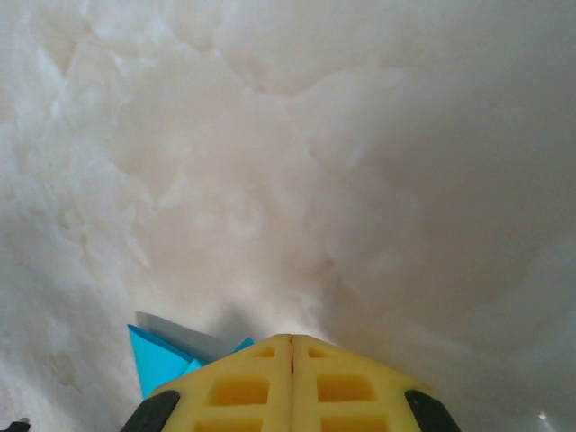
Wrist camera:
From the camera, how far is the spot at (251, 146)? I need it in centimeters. The spot at (251, 146) has a depth from the camera of 10 centimeters.
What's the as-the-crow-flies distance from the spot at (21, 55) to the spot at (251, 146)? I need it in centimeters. The distance from the spot at (21, 55) to the spot at (251, 146) is 15 centimeters.
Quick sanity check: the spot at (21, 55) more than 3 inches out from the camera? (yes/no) Yes
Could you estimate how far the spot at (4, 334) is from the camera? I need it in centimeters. The spot at (4, 334) appears at a camera distance of 30 centimeters.
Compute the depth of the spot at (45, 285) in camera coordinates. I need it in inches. In this image, the depth of the spot at (45, 285) is roughly 9 inches.
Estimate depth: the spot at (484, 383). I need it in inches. The spot at (484, 383) has a depth from the camera of 3 inches.
